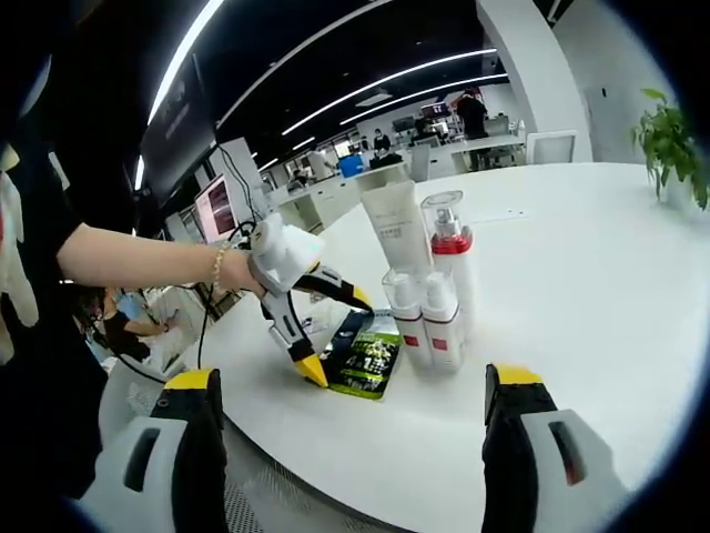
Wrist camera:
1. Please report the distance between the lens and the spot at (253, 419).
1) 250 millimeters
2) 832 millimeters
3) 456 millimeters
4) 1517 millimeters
1
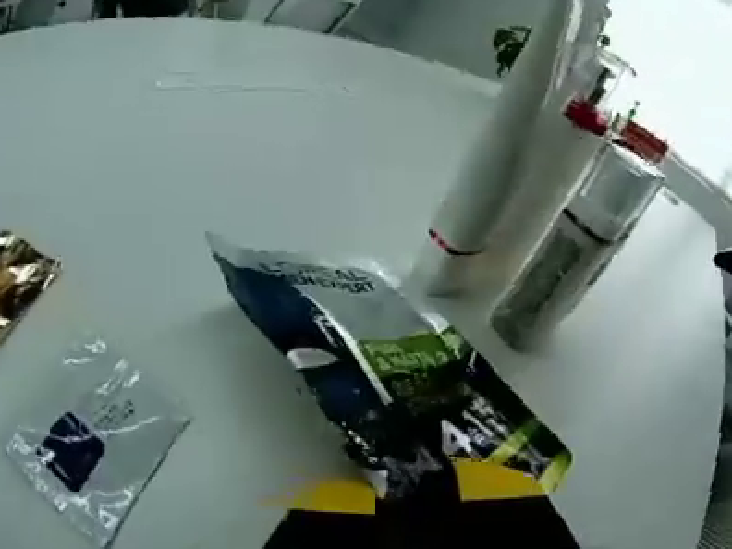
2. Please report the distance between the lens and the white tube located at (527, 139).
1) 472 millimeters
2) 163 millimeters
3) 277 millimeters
2
